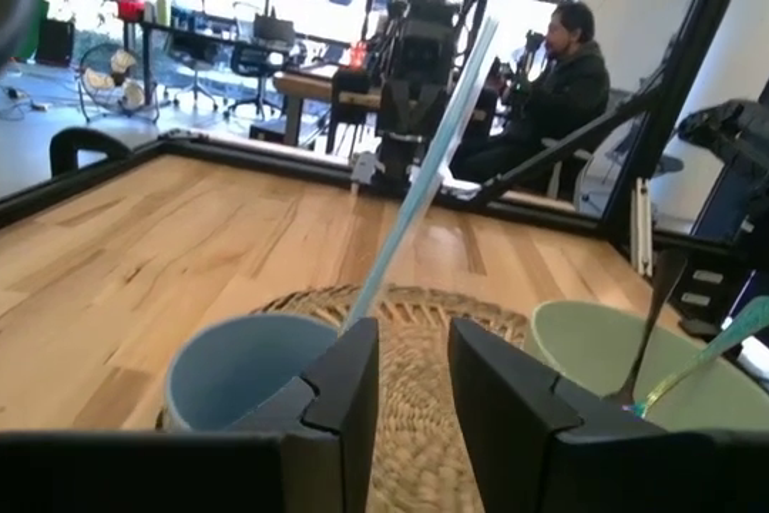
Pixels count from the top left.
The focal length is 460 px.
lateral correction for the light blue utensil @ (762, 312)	right
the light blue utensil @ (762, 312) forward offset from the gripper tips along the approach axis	19.7 centimeters
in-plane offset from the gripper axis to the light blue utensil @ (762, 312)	26.5 centimeters right, 9.0 centimeters down
